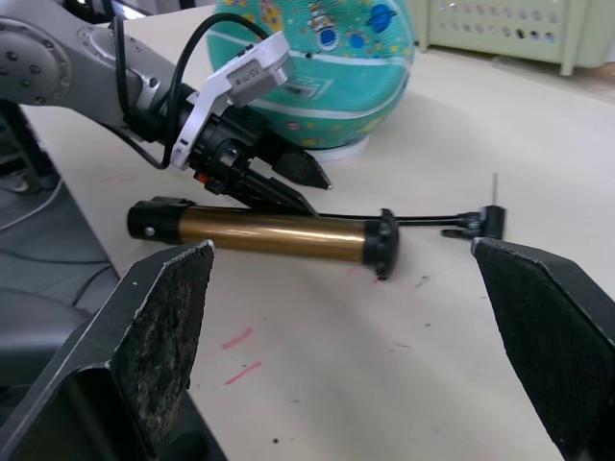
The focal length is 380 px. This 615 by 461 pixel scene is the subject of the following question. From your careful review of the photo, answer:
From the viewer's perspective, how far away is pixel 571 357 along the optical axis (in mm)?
65

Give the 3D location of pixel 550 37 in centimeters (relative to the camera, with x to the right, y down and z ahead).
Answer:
(29.8, -23.4, 45.8)

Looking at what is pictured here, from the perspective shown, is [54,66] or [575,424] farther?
[54,66]

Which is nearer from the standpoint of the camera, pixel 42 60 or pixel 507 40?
pixel 42 60

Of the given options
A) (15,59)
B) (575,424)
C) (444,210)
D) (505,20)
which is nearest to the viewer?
(575,424)

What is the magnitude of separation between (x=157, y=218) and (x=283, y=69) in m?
0.14

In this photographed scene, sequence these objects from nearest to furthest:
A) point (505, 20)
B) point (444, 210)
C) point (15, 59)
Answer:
1. point (15, 59)
2. point (444, 210)
3. point (505, 20)

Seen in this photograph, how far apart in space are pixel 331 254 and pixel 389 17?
0.18 m

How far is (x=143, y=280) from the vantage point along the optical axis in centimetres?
6.9

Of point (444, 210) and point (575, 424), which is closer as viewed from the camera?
point (575, 424)

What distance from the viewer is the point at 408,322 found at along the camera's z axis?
0.23 m

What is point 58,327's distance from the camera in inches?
15.84

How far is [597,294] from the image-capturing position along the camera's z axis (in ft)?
0.22

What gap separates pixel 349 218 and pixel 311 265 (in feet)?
0.15

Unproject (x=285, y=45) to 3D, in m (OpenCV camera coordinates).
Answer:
(-0.015, -0.116, 0.238)

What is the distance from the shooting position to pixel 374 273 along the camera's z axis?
0.829 feet

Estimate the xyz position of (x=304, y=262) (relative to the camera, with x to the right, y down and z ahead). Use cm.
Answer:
(-0.3, 2.5, 26.1)

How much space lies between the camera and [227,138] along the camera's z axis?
0.25 meters

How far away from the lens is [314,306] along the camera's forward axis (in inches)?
9.37

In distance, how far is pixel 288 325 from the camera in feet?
0.75

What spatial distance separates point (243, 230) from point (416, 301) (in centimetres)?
12.5

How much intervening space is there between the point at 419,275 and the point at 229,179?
144 mm

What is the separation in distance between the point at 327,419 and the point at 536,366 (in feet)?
0.45
